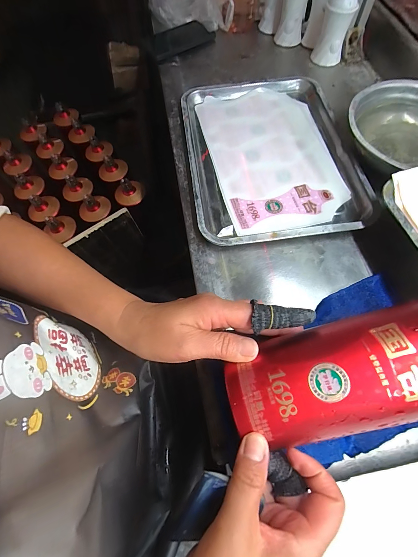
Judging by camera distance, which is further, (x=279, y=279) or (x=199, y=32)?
(x=199, y=32)

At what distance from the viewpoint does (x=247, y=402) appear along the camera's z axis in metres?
0.186

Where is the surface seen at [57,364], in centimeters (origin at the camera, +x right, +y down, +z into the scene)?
(-12.8, 7.3, 21.5)

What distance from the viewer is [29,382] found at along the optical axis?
18.2 cm

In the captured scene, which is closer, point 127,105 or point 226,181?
point 226,181

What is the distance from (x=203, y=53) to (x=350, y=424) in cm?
72.4

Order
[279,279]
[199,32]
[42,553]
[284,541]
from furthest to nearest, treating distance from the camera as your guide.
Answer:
1. [199,32]
2. [279,279]
3. [284,541]
4. [42,553]

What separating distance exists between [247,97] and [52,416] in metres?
0.562

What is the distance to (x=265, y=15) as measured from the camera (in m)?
0.566

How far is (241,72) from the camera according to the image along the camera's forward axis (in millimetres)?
532

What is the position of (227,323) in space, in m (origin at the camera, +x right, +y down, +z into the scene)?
(0.015, 0.037, 0.210)

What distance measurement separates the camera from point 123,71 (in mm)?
751

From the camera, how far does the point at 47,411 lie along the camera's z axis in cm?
18.8

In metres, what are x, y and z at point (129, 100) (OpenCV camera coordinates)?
(-0.452, -1.010, 1.452)

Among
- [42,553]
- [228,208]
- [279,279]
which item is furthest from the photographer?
[228,208]

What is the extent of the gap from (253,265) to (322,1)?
571 mm

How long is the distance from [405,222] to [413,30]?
1.648ft

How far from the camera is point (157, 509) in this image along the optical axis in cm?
25.2

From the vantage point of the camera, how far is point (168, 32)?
0.587 metres

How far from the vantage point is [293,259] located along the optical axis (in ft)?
1.157

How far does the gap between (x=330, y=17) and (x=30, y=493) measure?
29.57 inches

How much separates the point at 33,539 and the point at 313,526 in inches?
6.44

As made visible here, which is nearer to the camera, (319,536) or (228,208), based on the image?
(319,536)
